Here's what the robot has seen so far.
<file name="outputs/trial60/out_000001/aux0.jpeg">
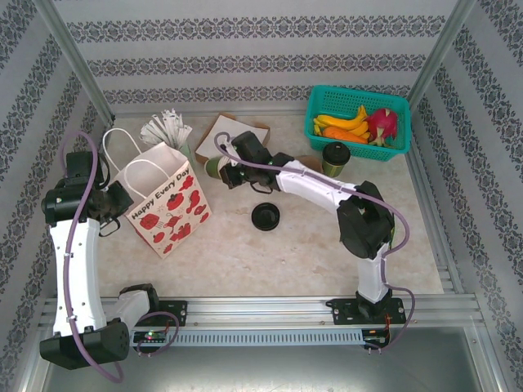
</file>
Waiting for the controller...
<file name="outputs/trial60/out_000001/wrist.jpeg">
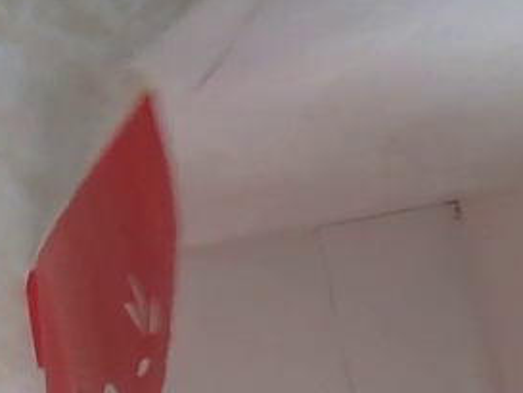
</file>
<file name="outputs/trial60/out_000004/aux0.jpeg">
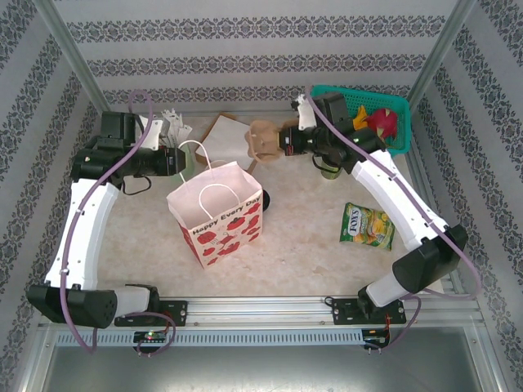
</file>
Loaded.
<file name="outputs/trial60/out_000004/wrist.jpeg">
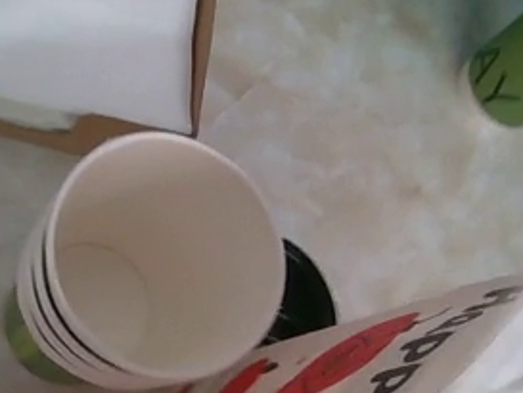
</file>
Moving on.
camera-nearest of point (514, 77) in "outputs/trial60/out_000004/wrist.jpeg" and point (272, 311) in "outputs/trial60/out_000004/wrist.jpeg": point (272, 311) in "outputs/trial60/out_000004/wrist.jpeg"
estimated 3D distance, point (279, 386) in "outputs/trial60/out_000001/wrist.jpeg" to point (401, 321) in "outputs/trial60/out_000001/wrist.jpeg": 2 inches
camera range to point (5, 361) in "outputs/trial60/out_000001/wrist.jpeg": 12 inches
